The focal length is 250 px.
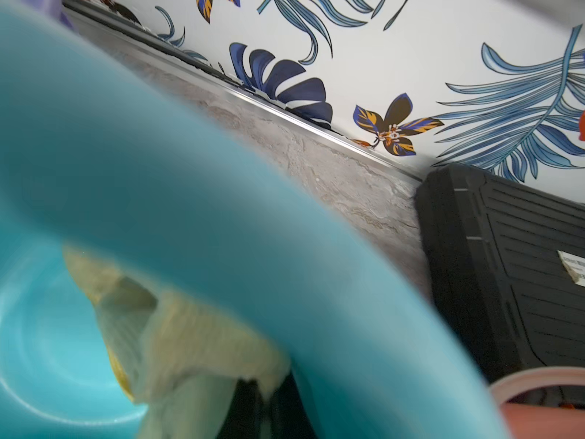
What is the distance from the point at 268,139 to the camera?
38.5cm

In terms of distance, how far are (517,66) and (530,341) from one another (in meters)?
0.294

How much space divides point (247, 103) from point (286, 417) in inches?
16.57

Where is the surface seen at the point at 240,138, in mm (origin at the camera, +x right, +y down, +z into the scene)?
(-81, -116, 367)

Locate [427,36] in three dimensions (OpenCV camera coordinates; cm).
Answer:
(16.5, -21.1, 31.8)

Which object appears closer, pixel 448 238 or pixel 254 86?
pixel 448 238

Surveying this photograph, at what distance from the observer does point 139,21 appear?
0.386 meters

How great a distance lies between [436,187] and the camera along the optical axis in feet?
1.244

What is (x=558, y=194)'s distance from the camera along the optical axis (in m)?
0.461

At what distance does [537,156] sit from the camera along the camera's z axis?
415 mm

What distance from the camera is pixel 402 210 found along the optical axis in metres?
0.410

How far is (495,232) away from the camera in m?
0.333

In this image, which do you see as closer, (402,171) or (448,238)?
(448,238)

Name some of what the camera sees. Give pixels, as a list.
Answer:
- cloth (185, 334)

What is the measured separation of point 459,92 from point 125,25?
1.779 feet

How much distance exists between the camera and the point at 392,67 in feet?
1.164

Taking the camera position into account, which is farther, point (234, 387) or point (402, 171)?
point (402, 171)

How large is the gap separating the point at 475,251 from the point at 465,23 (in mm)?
246
